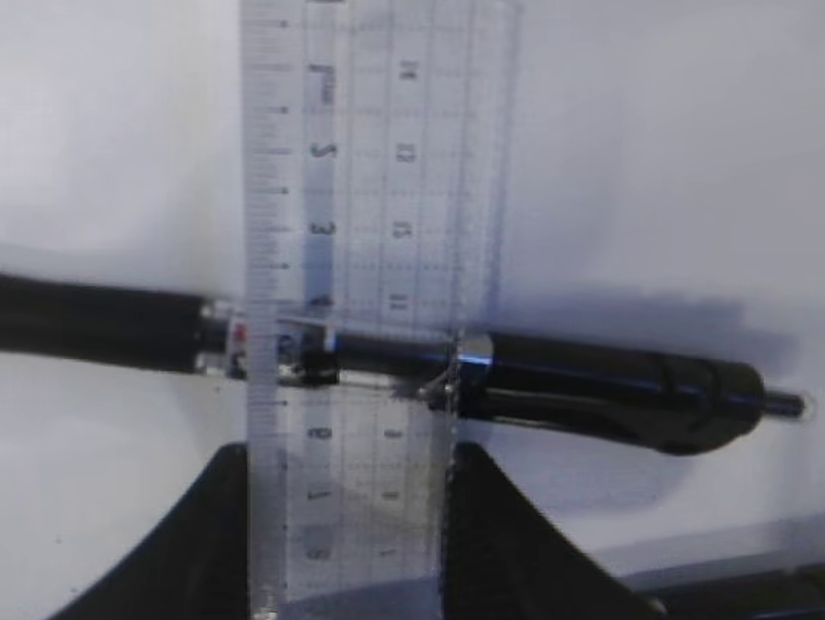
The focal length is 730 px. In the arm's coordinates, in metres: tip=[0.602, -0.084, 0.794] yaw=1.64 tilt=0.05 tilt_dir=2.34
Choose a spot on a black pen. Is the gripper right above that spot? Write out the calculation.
Black pen: pixel (64, 319)
Going straight down, the gripper lands at: (344, 466)
Error right in the picture ≈ -0.040 m
Error up in the picture ≈ 0.030 m
Picture right, in the arm's axes = (cos(yaw), sin(yaw)) = (cos(1.64), sin(1.64)) = (-0.069, 0.998)
Picture up, in the arm's axes = (-sin(yaw), cos(yaw)) = (-0.998, -0.069)
Move = error right · picture right + error up · picture up = -0.040 · (-0.069, 0.998) + 0.030 · (-0.998, -0.069) = (-0.027, -0.042) m
Goal = tip + move = (0.602, -0.084) + (-0.027, -0.042) = (0.575, -0.126) m
Length of the move = √((-0.027)² + (-0.042)²) = 0.050 m
Lined up (within 0.02 m)? 0.050 ≥ 0.02, so no
